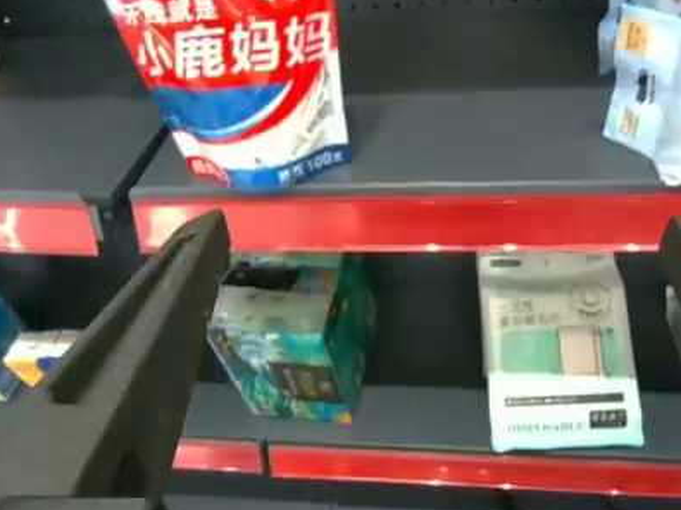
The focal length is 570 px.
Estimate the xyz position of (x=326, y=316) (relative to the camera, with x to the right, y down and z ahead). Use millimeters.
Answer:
(-11, 64, 593)

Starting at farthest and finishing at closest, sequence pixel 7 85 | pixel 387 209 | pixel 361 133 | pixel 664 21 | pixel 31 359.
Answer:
pixel 31 359 → pixel 7 85 → pixel 361 133 → pixel 387 209 → pixel 664 21

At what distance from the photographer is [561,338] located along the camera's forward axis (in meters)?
0.64

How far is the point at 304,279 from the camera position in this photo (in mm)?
622

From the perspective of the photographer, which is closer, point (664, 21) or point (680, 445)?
point (664, 21)

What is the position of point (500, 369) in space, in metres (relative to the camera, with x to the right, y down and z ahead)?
(0.189, 0.134, 0.645)

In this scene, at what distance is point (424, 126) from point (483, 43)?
0.480 ft

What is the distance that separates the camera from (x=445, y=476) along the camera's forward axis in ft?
2.15

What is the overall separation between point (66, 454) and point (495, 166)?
36.1 cm

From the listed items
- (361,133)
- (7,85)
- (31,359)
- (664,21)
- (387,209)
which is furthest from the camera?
(31,359)

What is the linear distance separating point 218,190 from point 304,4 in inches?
5.67

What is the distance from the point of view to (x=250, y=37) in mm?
368

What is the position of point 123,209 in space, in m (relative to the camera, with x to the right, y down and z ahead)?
(-0.159, -0.034, 0.448)

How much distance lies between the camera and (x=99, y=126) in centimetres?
51.1

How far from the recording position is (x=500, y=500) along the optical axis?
93.3 centimetres

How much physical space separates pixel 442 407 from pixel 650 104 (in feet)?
1.48

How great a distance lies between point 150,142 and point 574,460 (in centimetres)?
54.5

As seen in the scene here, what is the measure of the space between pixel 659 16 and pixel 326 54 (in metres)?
0.21

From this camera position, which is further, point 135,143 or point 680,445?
point 680,445

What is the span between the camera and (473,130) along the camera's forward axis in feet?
1.43

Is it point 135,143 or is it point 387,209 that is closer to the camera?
point 387,209

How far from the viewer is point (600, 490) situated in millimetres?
625

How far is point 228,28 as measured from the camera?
36.8 cm
